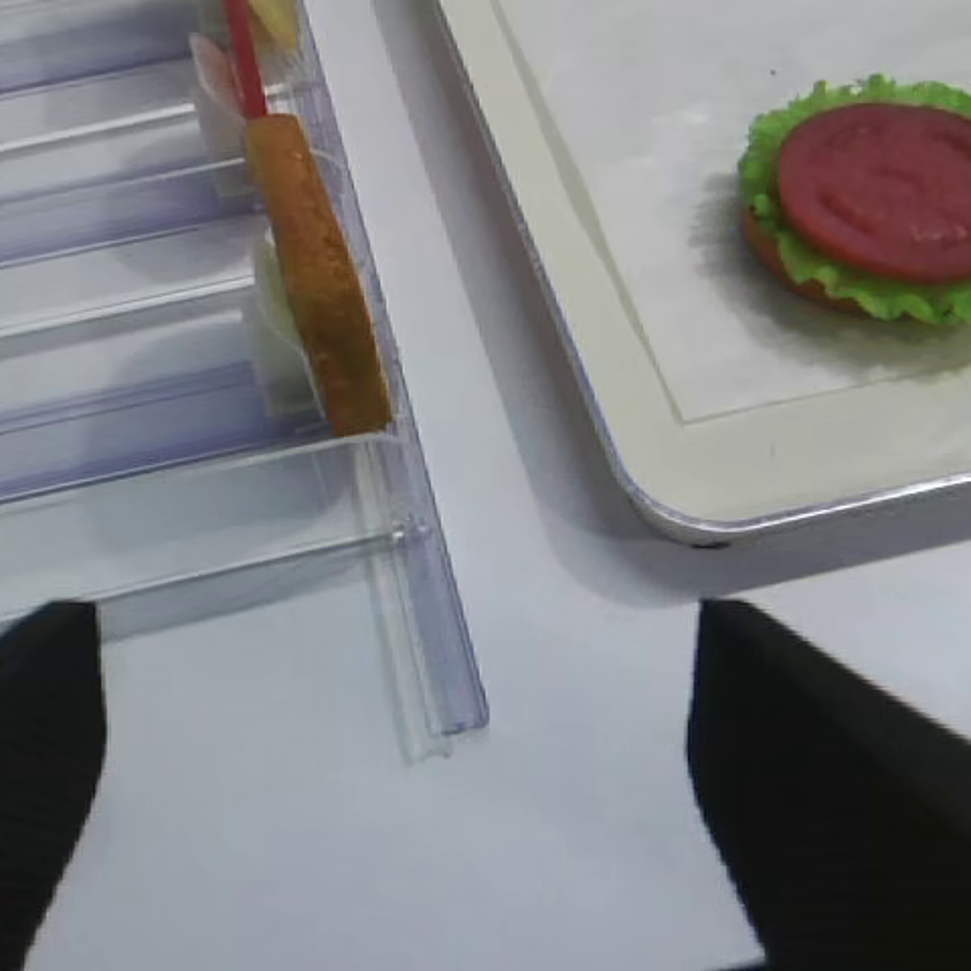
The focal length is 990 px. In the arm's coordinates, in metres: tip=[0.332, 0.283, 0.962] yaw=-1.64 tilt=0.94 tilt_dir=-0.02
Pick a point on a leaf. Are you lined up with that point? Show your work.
Leaf: pixel (763, 158)
Going straight down, the gripper lands at: (435, 881)
Offset right in the picture ≈ 0.125 m
Offset up in the picture ≈ 0.233 m
Picture right, in the arm's axes = (cos(yaw), sin(yaw)) = (cos(-1.64), sin(-1.64)) = (-0.069, -0.998)
Picture up, in the arm's axes = (-sin(yaw), cos(yaw)) = (0.998, -0.069)
Move = offset right · picture right + offset up · picture up = 0.125 · (-0.069, -0.998) + 0.233 · (0.998, -0.069) = (0.224, -0.141) m
Target = tip + move = (0.332, 0.283) + (0.224, -0.141) = (0.556, 0.142) m
Distance to move = √(0.224² + (-0.141)²) = 0.265 m
Lined up (within 0.02 m)? 0.265 ≥ 0.02, so no
